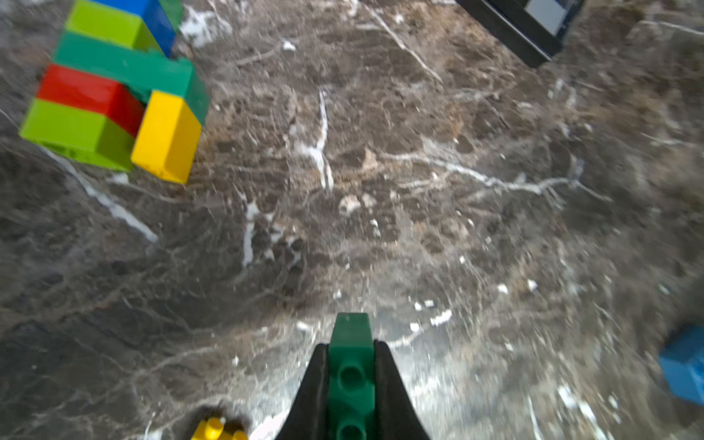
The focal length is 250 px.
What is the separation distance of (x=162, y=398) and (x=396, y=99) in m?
0.243

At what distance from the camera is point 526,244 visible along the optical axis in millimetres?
207

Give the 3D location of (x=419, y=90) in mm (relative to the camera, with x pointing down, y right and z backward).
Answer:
(-96, 62, -207)

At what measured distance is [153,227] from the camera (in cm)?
15.2

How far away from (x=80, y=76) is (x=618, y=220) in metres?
0.415

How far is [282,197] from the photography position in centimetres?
17.0

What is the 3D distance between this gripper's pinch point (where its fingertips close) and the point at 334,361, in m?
0.015

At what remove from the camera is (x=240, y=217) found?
163mm

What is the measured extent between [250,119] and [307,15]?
0.313 feet

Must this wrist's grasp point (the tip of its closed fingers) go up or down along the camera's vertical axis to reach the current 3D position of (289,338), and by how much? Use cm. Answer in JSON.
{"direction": "down", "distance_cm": 2.4}

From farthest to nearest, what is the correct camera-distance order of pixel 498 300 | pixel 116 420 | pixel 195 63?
pixel 498 300, pixel 195 63, pixel 116 420

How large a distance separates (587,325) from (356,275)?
205mm

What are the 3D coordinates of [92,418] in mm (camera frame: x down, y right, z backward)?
(103, -136, -132)

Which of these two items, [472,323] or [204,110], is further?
[472,323]

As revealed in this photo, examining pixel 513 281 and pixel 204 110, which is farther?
pixel 513 281

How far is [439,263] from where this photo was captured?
0.616 feet

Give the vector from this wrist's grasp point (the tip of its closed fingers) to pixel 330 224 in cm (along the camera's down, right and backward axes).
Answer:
(-4.3, -1.1, -8.0)

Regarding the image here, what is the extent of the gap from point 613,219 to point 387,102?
0.779ft

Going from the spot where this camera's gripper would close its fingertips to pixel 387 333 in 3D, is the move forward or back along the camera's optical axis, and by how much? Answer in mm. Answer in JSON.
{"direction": "forward", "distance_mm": 76}

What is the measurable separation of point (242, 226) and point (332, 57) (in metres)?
0.139

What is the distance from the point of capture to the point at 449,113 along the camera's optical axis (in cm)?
21.0

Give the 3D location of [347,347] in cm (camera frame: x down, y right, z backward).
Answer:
(4.2, 0.1, -8.3)

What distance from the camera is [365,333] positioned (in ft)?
0.308

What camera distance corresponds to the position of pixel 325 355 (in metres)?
0.083

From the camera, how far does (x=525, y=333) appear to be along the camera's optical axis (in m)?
0.194

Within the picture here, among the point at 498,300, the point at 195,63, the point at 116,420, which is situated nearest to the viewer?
the point at 116,420

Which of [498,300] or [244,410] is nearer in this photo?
[244,410]
